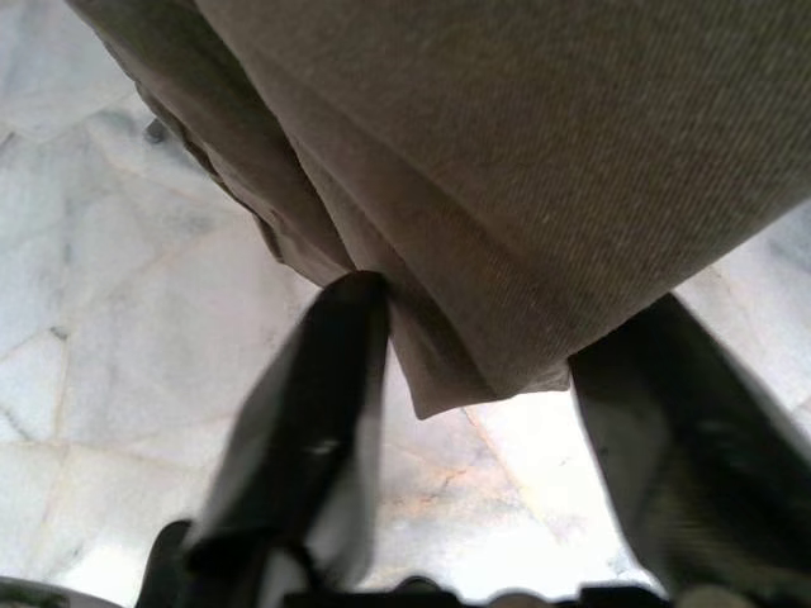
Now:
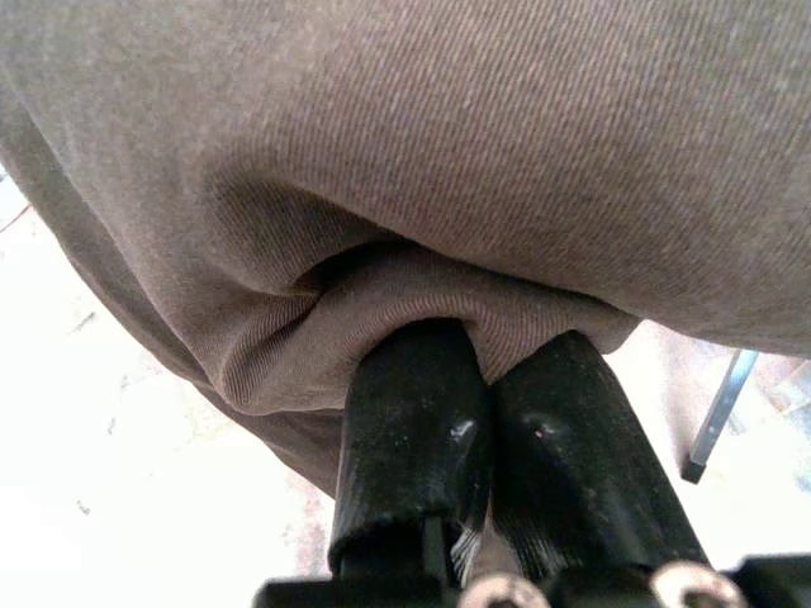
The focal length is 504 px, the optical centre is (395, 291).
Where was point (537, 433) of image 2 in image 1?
moved
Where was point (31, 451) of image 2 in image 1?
out of view
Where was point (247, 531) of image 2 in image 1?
[212, 336]
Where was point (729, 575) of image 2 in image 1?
on the gripper
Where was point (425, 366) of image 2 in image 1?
moved
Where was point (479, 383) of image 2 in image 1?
on the gripper
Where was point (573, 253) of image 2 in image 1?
moved
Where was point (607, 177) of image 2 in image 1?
moved
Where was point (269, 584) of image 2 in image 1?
on the gripper
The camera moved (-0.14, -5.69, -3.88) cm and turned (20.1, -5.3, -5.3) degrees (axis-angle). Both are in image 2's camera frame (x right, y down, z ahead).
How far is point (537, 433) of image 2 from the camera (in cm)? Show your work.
Same point in image 1: it moved, so can't triangulate
Depth ≈ 5.6 cm
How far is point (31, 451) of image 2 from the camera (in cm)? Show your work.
Same point in image 1: out of view, so can't triangulate
Depth ≈ 84.2 cm
